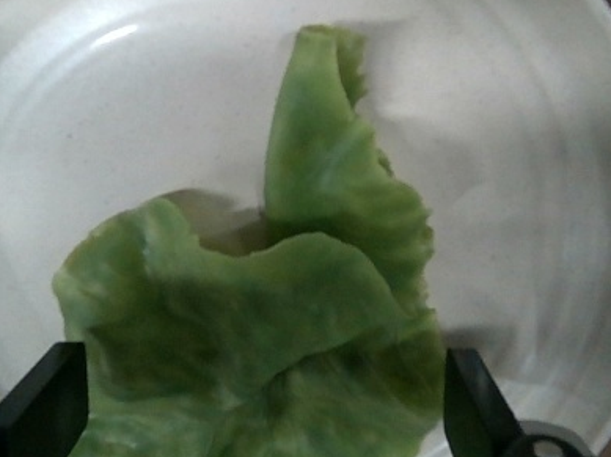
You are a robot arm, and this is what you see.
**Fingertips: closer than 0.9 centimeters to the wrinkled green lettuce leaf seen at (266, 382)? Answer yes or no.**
no

